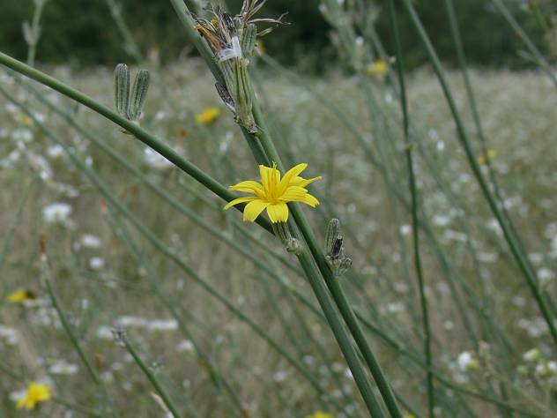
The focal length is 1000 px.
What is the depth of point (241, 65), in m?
0.196
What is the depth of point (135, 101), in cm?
20.0
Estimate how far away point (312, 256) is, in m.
0.202
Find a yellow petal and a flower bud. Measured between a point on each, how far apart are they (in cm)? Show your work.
Yellow petal: pixel (248, 187), depth ~ 20.1 cm
Flower bud: pixel (122, 89), depth ~ 19.9 cm
Offset across the image ~ 3.2 cm
Depth offset = 20.1 - 19.9 = 0.2 cm
Straight-line distance = sqrt(offset across the image**2 + depth offset**2) = sqrt(3.2**2 + 0.2**2) = 3.2 cm
